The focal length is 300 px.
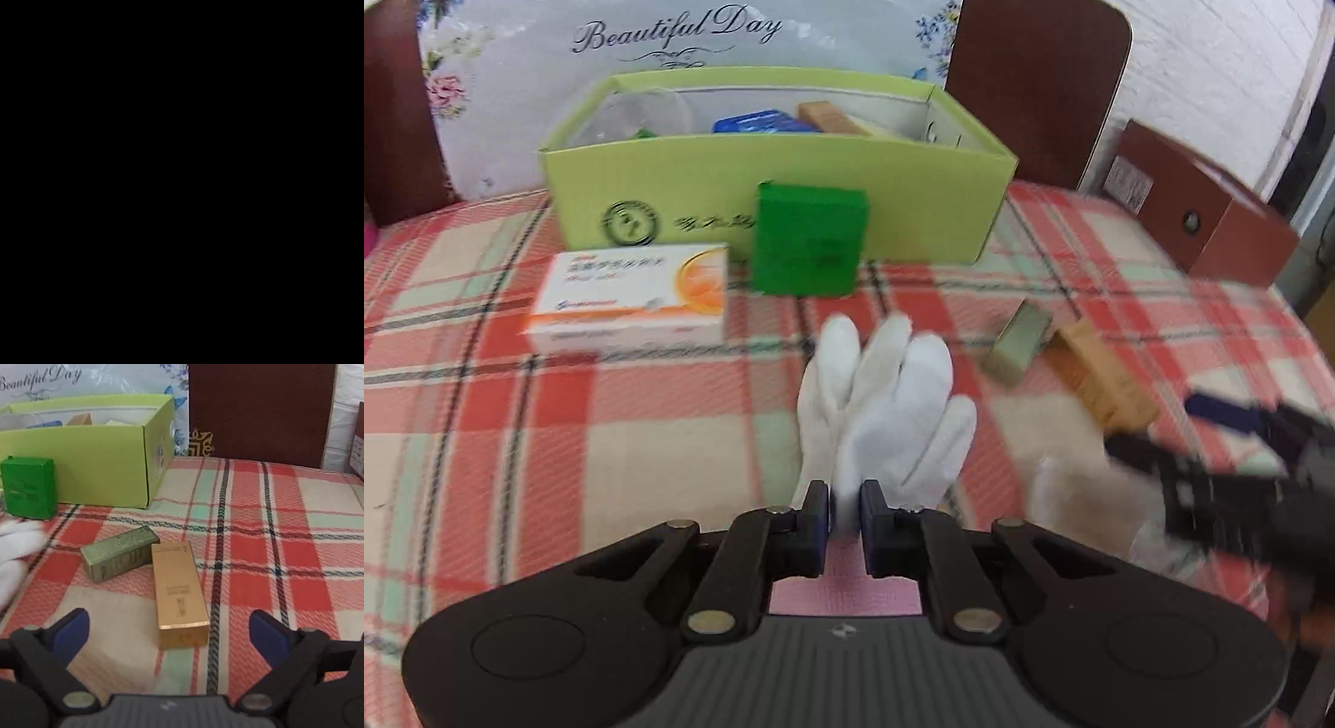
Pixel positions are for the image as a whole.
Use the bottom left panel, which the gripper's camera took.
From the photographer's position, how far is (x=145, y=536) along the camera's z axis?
241mm

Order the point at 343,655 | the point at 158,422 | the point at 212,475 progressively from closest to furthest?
the point at 343,655, the point at 158,422, the point at 212,475

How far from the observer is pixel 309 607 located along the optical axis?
8.26 inches

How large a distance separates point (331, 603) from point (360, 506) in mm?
170

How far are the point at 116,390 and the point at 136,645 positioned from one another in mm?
355

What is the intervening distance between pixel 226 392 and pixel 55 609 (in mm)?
345

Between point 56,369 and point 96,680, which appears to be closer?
point 96,680

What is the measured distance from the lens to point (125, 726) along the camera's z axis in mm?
49

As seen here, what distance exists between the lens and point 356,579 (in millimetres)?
229

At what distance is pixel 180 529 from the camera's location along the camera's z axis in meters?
0.283

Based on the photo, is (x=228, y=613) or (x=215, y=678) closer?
(x=215, y=678)

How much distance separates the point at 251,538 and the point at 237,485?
0.096m

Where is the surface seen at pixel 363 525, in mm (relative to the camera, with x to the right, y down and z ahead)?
(197, -21, 286)

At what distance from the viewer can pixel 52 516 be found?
0.291m

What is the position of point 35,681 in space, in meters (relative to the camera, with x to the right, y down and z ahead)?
(-0.036, 0.034, 0.063)

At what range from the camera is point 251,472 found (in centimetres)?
37.0

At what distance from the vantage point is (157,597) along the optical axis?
0.188m
